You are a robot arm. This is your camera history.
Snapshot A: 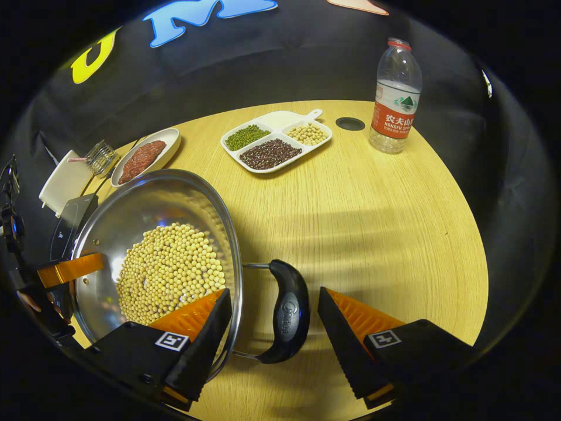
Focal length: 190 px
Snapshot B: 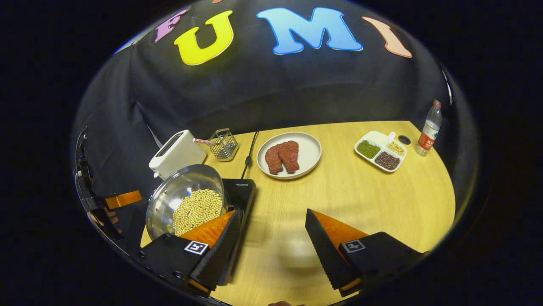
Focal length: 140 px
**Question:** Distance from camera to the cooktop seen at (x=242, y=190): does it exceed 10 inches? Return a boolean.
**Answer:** true

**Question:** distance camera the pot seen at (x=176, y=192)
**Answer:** ~12.6 inches

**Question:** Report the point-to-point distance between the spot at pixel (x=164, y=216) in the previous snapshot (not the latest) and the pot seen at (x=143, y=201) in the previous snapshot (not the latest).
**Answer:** ~1.5 inches

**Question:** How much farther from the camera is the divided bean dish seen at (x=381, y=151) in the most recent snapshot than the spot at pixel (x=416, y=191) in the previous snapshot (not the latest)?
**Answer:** 4.9 inches

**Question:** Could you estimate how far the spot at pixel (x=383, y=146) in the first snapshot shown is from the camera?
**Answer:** ~9.2 inches

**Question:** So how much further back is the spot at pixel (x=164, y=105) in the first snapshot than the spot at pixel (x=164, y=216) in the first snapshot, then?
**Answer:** ~7.8 inches

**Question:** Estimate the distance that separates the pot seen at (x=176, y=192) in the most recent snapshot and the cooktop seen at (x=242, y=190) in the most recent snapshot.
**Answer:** ~8.4 inches

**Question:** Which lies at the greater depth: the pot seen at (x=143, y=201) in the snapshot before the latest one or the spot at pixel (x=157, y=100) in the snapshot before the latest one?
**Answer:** the spot at pixel (x=157, y=100) in the snapshot before the latest one

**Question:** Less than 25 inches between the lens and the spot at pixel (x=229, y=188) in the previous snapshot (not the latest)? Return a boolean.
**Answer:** true

